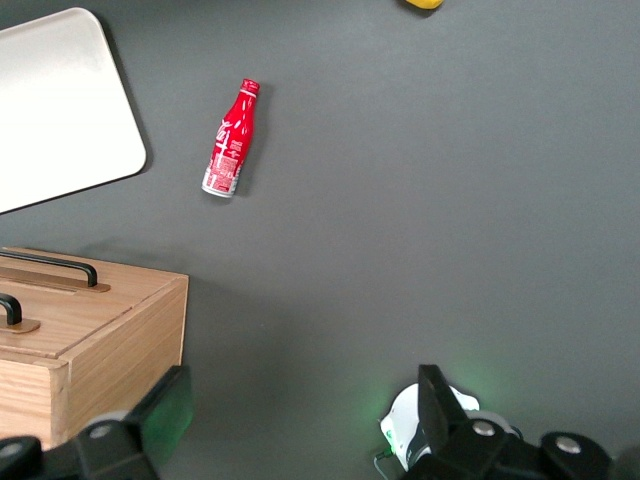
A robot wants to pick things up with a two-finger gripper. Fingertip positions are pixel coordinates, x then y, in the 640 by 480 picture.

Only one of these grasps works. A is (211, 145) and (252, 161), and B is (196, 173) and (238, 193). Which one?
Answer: A

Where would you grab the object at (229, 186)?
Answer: [[215, 131], [256, 146]]

